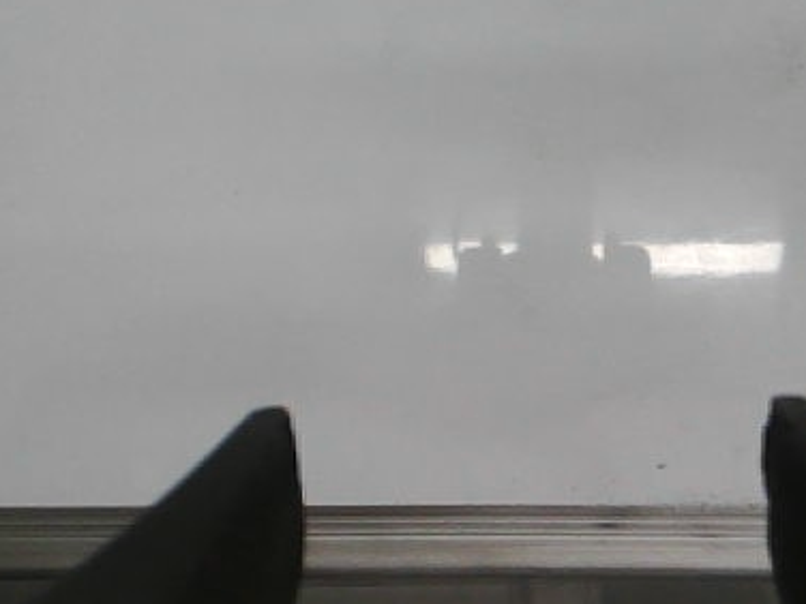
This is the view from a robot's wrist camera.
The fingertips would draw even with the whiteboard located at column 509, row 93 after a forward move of 20 centimeters.
